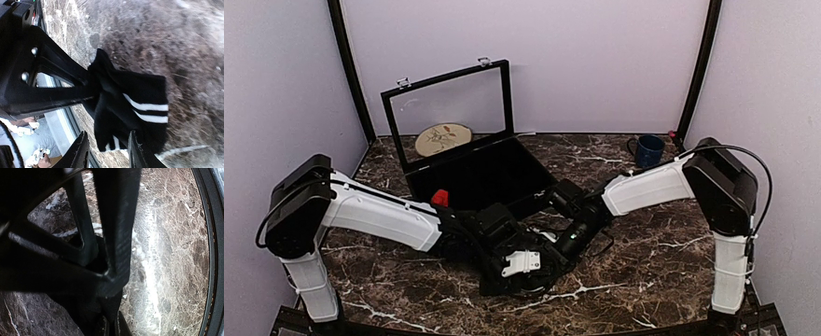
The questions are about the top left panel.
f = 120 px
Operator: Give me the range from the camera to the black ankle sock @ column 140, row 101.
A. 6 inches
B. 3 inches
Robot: B
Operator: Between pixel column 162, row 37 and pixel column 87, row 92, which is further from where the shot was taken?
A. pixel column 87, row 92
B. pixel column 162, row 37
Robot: A
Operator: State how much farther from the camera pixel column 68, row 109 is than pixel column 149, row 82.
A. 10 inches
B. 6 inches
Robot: B
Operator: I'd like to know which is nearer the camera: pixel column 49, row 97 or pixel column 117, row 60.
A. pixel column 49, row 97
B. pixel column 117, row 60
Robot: A
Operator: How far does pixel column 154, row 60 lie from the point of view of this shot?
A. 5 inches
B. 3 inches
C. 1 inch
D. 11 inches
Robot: B
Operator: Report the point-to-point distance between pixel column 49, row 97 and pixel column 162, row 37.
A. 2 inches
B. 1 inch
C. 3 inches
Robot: C
